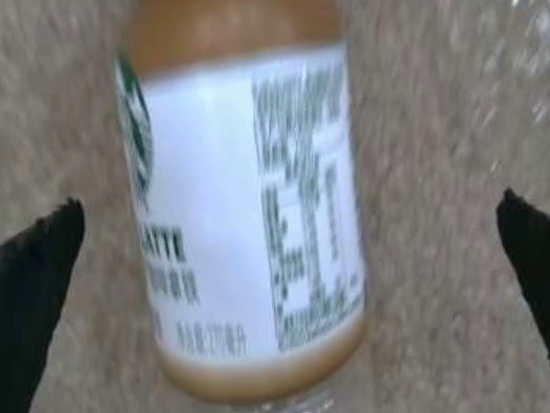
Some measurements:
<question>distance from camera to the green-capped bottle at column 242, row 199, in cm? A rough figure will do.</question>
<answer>roughly 10 cm</answer>
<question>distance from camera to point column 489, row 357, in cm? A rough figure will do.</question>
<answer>roughly 16 cm</answer>
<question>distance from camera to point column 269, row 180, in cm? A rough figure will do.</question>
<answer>roughly 10 cm</answer>
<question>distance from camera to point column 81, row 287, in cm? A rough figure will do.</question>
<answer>roughly 15 cm</answer>
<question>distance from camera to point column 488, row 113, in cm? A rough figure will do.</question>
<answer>roughly 15 cm</answer>
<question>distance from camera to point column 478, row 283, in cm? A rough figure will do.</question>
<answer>roughly 15 cm</answer>
